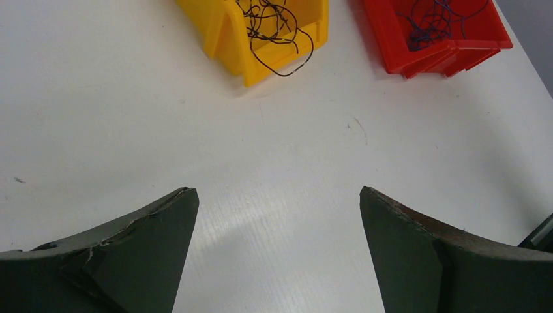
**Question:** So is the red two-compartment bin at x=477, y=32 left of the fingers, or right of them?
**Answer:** right

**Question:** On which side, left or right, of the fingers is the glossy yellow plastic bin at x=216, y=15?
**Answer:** left

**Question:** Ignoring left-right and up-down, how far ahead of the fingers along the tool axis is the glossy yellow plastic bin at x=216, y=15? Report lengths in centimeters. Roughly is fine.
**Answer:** 16cm

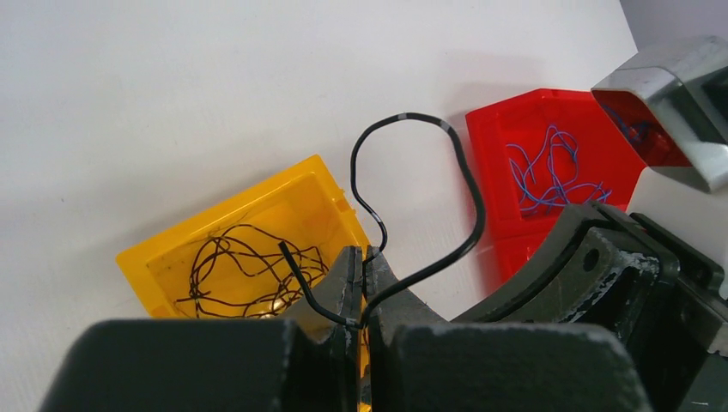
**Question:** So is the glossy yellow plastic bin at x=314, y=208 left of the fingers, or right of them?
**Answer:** left

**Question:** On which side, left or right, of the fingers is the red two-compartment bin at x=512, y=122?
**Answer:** right

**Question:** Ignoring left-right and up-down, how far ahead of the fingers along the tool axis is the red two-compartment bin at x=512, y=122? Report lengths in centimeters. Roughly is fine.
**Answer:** 22cm

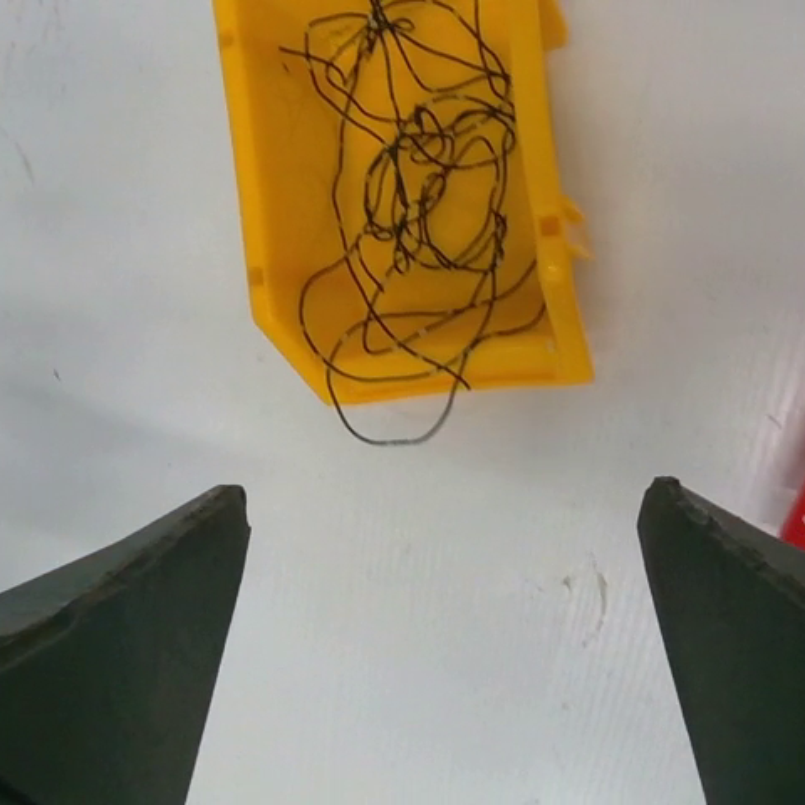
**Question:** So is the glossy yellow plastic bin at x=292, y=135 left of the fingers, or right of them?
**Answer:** left

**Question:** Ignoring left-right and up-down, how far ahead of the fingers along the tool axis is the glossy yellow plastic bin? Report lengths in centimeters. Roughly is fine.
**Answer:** 21cm

